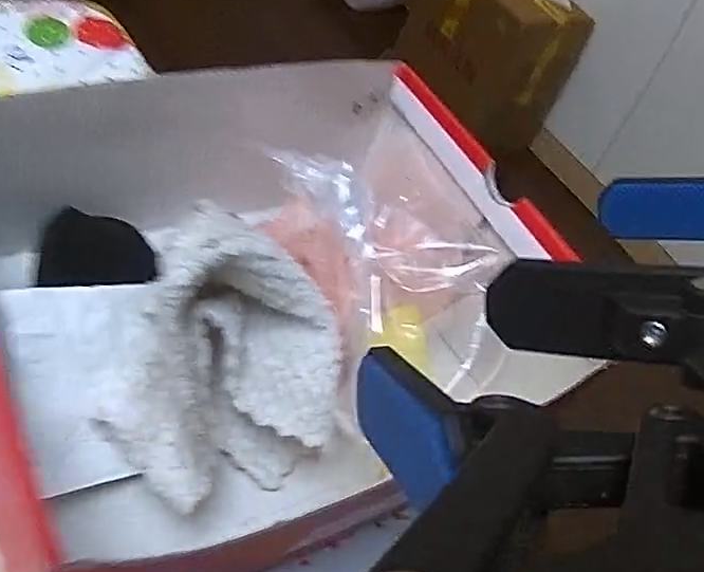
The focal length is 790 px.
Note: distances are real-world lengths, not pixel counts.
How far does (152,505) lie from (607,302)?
23.9 cm

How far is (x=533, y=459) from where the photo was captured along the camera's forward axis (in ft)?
0.31

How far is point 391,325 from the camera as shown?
0.35 meters

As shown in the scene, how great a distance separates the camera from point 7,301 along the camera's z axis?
0.954 feet

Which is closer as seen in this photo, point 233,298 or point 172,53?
point 233,298

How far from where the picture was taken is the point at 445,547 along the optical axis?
0.246ft

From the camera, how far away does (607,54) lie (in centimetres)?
178.7

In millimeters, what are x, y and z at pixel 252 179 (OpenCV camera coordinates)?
(-56, -60, 444)

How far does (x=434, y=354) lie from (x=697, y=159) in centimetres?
156.8

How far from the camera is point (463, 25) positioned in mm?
1752

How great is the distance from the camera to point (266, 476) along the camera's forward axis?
0.36m

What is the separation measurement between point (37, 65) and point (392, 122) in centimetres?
24.3

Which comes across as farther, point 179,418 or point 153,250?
point 153,250

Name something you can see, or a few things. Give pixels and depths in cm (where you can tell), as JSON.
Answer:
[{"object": "fluffy cream cloth", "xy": [234, 368], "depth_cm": 32.9}, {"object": "clear bag", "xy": [382, 231]}, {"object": "white paper", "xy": [65, 347], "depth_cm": 30.4}]

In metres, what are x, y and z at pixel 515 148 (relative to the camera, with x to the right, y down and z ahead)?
(0.426, -0.338, 1.986)

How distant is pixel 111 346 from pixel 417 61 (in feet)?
5.58

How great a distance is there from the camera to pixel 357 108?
0.45 m

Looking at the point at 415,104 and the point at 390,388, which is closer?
the point at 390,388
